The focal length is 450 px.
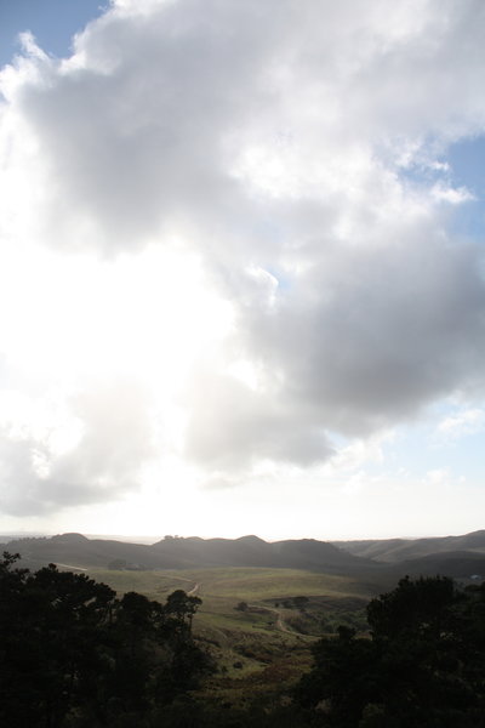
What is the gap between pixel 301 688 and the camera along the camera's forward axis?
35750mm

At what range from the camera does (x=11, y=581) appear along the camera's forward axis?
4566 centimetres

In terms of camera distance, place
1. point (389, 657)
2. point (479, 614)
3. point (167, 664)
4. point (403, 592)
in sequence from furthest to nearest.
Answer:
point (167, 664)
point (403, 592)
point (479, 614)
point (389, 657)

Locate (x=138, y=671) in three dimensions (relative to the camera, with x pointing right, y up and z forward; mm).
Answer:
(-11017, -32666, 47531)

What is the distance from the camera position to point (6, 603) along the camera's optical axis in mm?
41594

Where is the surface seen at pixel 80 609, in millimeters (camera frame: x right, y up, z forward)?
(-17723, -26883, 48969)

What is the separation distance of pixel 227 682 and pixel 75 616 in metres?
29.8

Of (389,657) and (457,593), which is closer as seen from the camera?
(389,657)

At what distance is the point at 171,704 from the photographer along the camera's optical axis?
4566 centimetres

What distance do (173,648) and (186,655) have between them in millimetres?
9398

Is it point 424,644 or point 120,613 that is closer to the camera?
point 424,644

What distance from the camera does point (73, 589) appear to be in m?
50.9

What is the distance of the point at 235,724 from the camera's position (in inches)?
1412

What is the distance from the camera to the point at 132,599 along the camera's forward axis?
57.8 metres

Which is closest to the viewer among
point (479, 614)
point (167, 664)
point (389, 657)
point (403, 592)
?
point (389, 657)

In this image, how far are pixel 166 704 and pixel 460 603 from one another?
113 ft

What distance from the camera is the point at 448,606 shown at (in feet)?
167

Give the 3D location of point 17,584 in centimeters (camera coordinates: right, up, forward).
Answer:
(-2301, -2251, 4575)

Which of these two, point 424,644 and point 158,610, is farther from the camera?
point 158,610

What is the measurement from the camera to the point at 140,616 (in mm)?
56094

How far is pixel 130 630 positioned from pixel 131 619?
1.47 meters

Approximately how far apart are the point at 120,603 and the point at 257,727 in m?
28.4

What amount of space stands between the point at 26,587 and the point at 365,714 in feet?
113
